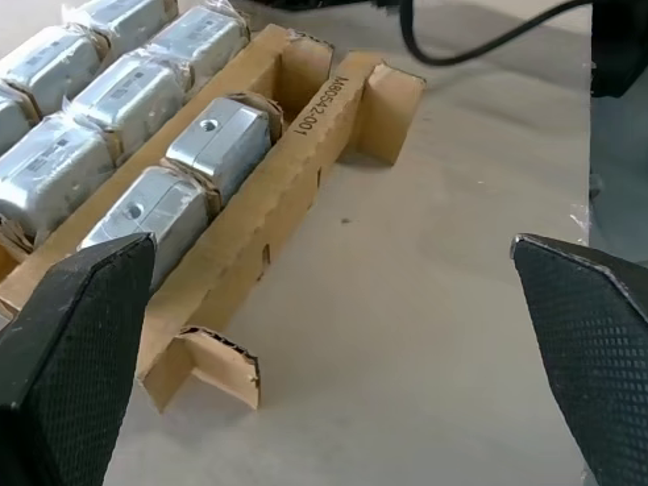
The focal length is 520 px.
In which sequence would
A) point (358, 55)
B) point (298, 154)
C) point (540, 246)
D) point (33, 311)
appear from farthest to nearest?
1. point (358, 55)
2. point (298, 154)
3. point (540, 246)
4. point (33, 311)

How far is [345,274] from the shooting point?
21.0cm

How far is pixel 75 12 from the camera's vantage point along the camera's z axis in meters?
0.222

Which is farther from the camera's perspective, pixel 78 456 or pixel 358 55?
pixel 358 55

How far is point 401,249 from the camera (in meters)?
0.220

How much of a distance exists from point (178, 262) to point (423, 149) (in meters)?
0.140

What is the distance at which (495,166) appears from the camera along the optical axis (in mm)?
255

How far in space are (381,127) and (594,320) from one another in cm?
17.5

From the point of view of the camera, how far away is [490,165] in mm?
254

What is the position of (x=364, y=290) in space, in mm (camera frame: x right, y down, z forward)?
(16, 19, 206)

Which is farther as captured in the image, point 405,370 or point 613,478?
point 405,370

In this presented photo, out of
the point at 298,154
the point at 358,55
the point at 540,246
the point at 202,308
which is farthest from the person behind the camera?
the point at 358,55

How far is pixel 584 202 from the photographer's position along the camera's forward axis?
0.247 meters

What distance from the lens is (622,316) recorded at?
72 millimetres

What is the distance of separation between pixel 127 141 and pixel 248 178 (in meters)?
0.048

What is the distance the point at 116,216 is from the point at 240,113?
0.209 ft

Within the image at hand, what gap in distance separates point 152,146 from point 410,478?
5.80 inches

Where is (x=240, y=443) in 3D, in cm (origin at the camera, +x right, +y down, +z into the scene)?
(-2.7, 6.4, 16.6)

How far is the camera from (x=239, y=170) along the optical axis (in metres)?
0.191

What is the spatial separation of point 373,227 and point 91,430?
6.59 inches

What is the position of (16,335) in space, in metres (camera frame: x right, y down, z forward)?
(-0.038, 0.012, 0.062)

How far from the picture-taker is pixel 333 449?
0.169 metres

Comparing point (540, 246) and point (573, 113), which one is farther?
point (573, 113)
